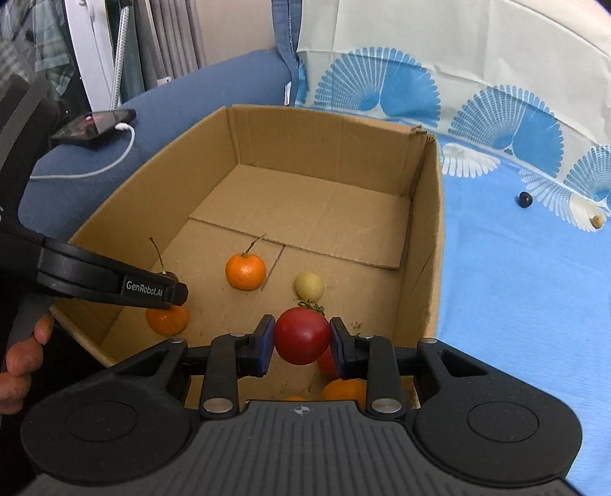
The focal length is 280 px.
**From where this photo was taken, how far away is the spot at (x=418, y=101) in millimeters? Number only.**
488

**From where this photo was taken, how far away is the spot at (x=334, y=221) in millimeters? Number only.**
339

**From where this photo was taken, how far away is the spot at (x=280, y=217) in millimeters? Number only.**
346

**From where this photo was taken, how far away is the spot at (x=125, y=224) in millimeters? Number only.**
251

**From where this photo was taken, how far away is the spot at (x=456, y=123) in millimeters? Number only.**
477

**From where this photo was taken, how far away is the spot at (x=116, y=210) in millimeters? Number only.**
235

